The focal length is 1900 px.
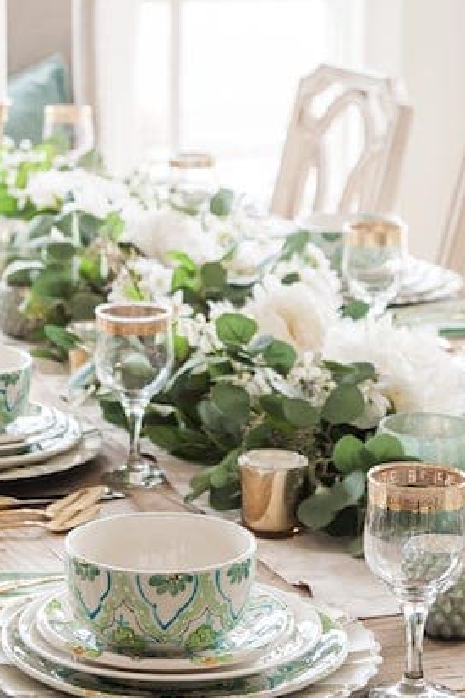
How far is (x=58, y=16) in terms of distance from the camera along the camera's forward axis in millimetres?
4080

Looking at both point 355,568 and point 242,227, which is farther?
point 242,227

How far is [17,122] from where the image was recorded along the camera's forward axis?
3874 millimetres

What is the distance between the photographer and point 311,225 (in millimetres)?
2435

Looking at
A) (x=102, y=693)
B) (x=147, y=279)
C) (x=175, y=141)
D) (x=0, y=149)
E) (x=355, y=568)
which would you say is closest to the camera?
(x=102, y=693)

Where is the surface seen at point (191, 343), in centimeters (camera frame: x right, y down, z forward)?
(-4, 0, 170)

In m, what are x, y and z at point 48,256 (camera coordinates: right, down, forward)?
(-0.20, -0.10, 2.10)

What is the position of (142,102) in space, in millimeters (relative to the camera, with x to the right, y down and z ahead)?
(-216, -596, 4570)

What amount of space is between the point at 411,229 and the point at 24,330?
2.66 metres

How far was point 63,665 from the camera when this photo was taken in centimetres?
117

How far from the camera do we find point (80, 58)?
152 inches

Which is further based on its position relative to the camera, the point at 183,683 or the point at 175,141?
the point at 175,141

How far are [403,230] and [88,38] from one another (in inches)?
73.3

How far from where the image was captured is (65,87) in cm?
397

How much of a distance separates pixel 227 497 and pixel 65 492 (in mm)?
141

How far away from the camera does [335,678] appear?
1.19m

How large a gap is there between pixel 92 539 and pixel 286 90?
3595mm

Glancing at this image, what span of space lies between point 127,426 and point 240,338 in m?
0.14

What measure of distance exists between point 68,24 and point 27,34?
92mm

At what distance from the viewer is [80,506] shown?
1540 mm

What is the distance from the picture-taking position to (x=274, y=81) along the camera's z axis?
4.73 m

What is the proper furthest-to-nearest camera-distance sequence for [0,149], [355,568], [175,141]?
[175,141], [0,149], [355,568]

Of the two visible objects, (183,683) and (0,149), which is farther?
(0,149)
